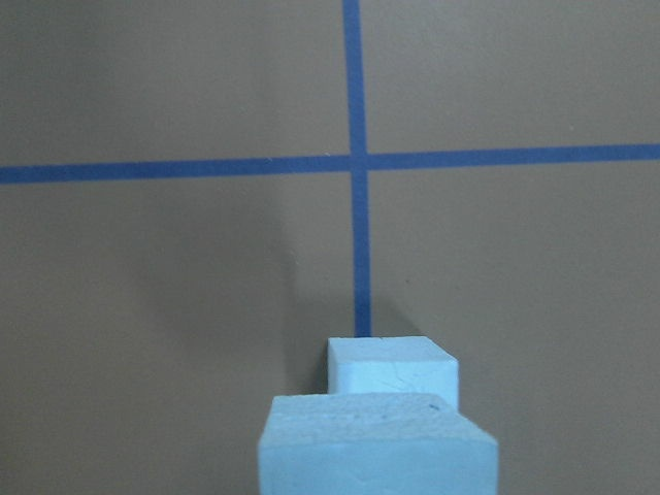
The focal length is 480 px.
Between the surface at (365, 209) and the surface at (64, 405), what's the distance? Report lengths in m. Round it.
~0.20 meters
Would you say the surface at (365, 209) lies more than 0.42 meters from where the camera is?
No
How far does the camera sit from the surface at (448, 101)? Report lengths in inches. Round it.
~11 inches
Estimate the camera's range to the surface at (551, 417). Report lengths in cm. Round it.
~29 centimeters
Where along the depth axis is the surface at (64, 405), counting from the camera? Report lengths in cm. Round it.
~27 centimeters
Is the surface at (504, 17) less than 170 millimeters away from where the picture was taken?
No
